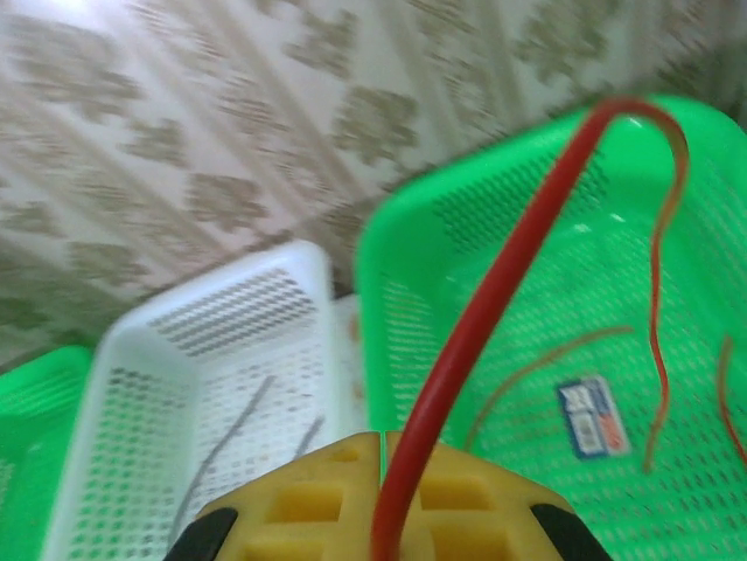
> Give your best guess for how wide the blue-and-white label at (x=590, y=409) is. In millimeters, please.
It's about 34 millimeters across.
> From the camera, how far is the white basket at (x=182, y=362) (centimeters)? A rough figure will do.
Looks like 49 centimeters.
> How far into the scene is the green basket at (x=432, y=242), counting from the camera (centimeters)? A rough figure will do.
Estimated at 40 centimeters.
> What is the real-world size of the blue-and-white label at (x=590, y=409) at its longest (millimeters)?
Somewhere around 53 millimeters.
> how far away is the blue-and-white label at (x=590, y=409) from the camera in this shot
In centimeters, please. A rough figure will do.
It's roughly 32 centimeters from the lens.
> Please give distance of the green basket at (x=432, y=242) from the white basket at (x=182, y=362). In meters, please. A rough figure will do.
They're about 0.30 meters apart.
